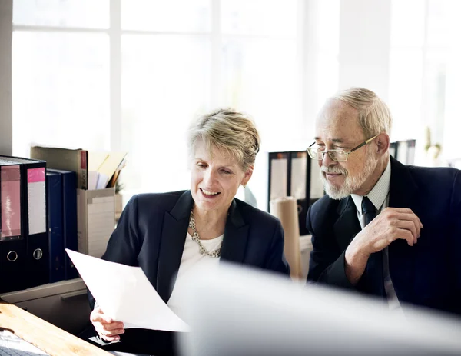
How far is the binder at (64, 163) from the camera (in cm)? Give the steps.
Edges: (30, 156), (88, 156)
Real size ≈ 20.5 cm
Size in the image = 88 − 30 = 58 px
Focal length ≈ 590 px
Distance = focal length × real size ÷ size in the image = 590 × 20.5 ÷ 58 = 208.5 cm
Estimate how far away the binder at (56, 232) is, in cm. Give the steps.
Edges: (54, 171), (57, 281)
Real size ≈ 37.3 cm
Size in the image = √((57 − 54)² + (281 − 171)²) = 110 px
Distance = focal length × real size ÷ size in the image = 590 × 37.3 ÷ 110 = 200.1 cm
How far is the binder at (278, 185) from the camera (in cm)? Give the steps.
Edges: (271, 152), (269, 211)
Real size ≈ 26.0 cm
Size in the image = √((271 − 269)² + (211 − 152)²) = 59 px
Distance = focal length × real size ÷ size in the image = 590 × 26.0 ÷ 59 = 260.0 cm
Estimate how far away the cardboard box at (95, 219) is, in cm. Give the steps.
Edges: (96, 189), (97, 257)
Real size ≈ 23.6 cm
Size in the image = √((97 − 96)² + (257 − 189)²) = 68 px
Distance = focal length × real size ÷ size in the image = 590 × 23.6 ÷ 68 = 204.8 cm
